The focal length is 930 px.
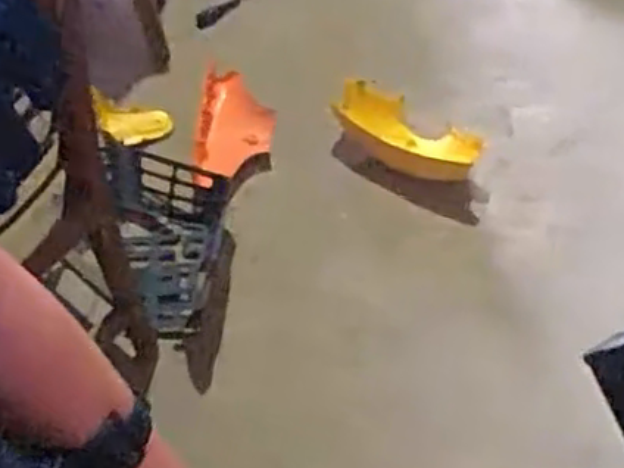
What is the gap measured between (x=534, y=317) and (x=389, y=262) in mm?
282

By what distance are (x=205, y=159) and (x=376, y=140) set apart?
0.35 metres

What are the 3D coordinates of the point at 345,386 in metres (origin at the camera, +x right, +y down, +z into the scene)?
(0.056, 0.258, 1.586)

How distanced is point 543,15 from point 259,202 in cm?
77.6

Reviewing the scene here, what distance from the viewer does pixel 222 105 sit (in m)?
1.94

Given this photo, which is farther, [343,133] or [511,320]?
[343,133]

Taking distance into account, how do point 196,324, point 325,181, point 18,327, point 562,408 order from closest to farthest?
1. point 18,327
2. point 562,408
3. point 196,324
4. point 325,181

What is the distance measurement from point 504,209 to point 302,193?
38.7 centimetres

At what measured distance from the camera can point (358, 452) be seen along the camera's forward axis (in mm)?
1547

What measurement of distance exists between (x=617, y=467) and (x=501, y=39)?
991mm

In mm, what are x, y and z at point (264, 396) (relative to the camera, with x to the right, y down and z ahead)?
(-82, 278, 1587)

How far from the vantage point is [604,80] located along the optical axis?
1950 mm

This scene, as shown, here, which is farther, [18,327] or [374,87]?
[374,87]

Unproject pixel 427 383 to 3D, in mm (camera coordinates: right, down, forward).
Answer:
(194, 252, 1586)

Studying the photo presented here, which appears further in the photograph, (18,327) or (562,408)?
(562,408)

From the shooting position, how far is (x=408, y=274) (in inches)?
69.02

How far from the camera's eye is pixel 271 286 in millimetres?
1704

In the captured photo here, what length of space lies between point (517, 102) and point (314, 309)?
646 mm

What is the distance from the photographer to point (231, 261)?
5.748 feet

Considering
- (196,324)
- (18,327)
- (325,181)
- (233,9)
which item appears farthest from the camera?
(233,9)

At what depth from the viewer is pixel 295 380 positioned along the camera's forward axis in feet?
5.23

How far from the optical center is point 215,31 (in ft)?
6.78

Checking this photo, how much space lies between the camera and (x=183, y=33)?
2.04 m
